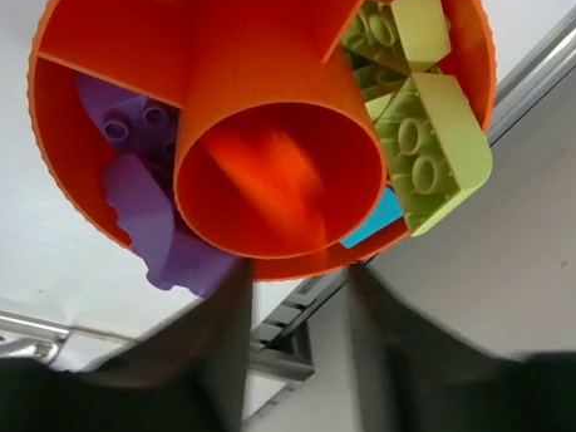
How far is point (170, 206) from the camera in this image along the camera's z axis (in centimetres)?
15.8

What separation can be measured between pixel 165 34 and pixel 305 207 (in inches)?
3.15

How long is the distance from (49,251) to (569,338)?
31.1cm

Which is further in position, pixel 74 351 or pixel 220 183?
pixel 74 351

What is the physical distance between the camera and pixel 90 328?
381 mm

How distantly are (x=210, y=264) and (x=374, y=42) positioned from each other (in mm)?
94

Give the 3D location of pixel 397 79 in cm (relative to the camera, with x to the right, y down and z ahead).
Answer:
(3.9, -4.8, 17.2)

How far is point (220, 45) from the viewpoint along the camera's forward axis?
6.08 inches

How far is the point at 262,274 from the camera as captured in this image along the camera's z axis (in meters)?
0.176

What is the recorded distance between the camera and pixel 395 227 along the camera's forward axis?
19.1 centimetres

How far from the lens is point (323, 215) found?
16.4 cm

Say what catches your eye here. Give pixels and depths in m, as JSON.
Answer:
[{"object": "orange tub", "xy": [87, 27], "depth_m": 0.148}]

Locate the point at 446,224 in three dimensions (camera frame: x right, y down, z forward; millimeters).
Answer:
(117, 6, 361)

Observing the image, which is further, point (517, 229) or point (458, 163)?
point (517, 229)

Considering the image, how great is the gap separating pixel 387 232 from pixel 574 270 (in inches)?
5.71

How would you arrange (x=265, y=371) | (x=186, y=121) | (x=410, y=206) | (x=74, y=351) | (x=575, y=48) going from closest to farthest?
(x=186, y=121) < (x=410, y=206) < (x=575, y=48) < (x=74, y=351) < (x=265, y=371)

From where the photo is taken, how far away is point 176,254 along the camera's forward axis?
16.0 centimetres

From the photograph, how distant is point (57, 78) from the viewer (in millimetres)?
154
